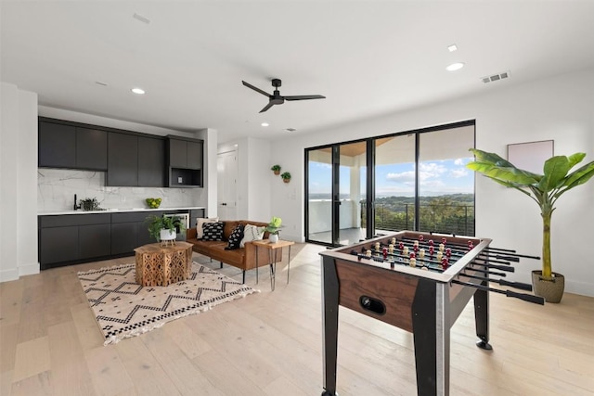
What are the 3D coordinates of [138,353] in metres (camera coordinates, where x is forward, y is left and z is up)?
(2.03, 1.23, -1.21)

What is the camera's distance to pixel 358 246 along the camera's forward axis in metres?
1.93

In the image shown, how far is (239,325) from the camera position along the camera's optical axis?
2475 millimetres

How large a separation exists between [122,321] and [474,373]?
9.71 feet

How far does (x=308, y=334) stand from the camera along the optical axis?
232 centimetres

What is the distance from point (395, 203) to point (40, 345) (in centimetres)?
502

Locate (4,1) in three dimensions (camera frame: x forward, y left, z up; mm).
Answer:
(2053, 2291, 1539)

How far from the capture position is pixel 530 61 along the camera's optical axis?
2.91m

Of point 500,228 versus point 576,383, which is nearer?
point 576,383

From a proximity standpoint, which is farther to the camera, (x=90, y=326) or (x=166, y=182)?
(x=166, y=182)

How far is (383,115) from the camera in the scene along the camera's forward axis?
493 centimetres

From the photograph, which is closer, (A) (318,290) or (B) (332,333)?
(B) (332,333)

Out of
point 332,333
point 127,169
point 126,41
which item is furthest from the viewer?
point 127,169

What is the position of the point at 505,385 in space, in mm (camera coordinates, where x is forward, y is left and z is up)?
(1706, -1355, -1219)

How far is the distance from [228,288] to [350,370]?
1910 mm

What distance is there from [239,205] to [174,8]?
5280 mm

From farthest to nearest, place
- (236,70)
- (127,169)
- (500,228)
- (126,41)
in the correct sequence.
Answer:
1. (127,169)
2. (500,228)
3. (236,70)
4. (126,41)

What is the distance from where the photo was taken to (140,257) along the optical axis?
337 centimetres

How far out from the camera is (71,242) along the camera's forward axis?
4.36 meters

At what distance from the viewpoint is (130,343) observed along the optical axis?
2166 millimetres

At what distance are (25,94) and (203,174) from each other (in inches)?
122

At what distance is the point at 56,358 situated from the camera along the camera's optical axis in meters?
1.96

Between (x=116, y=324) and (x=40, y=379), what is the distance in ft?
2.25
